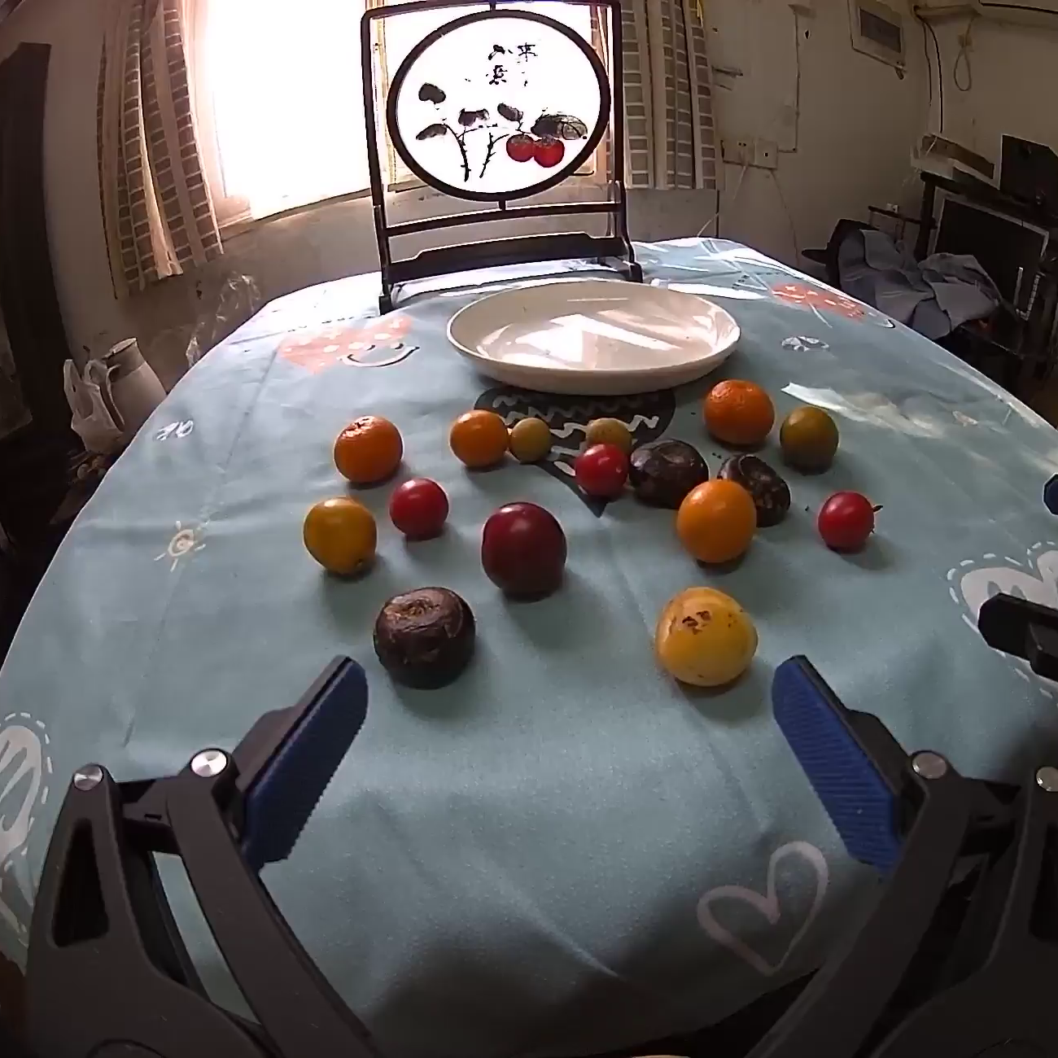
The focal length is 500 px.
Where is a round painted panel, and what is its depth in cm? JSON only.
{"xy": [496, 107], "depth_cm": 50.1}
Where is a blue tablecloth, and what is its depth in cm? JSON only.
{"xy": [552, 782], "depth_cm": 14.8}
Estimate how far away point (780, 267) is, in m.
0.68
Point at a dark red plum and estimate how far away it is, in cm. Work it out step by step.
Position in the image: (523, 550)
Edges: (481, 546), (566, 556)
Span in the image = sqrt((566 - 481)**2 + (556 - 546)**2) = 86 px
Physical span ~ 3.7 cm
Distance = focal length * physical span / span in the image = 500 * 3.7 / 86 = 21.5 cm
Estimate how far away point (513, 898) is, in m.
0.11
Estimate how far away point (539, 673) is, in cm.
19.0
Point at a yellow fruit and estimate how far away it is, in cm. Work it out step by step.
Position in the image: (704, 636)
Edges: (683, 683), (728, 594)
Span in the image = sqrt((728 - 683)**2 + (683 - 594)**2) = 100 px
Physical span ~ 3.6 cm
Distance = focal length * physical span / span in the image = 500 * 3.6 / 100 = 18.0 cm
